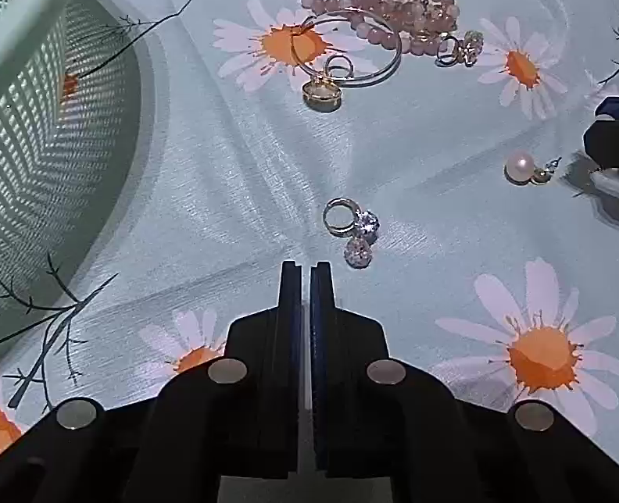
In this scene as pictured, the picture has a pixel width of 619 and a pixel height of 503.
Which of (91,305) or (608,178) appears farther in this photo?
(608,178)

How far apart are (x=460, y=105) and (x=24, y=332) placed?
0.18m

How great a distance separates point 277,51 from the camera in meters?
0.18

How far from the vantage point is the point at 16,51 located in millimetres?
85

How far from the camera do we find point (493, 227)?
160 mm

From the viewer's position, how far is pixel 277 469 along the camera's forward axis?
0.241ft

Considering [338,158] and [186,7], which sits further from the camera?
[186,7]

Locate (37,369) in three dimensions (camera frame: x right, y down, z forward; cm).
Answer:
(-8.3, 4.1, 13.1)

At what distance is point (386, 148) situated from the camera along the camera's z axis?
16.8 cm

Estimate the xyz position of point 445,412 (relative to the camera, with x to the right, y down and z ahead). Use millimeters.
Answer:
(22, 27, 74)

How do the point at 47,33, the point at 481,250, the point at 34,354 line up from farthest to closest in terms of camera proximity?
the point at 481,250
the point at 34,354
the point at 47,33

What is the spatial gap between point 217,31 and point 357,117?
7.2 cm

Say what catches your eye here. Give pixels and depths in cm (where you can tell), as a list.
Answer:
- daisy cloth (537, 352): 14.0 cm
- thin bangle (366, 75)

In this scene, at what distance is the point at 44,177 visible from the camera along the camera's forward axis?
15.2 cm

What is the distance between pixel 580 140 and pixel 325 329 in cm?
15.2

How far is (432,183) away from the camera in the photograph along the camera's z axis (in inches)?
6.50

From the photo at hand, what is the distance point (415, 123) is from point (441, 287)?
0.210 ft

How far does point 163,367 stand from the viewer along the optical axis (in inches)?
5.33
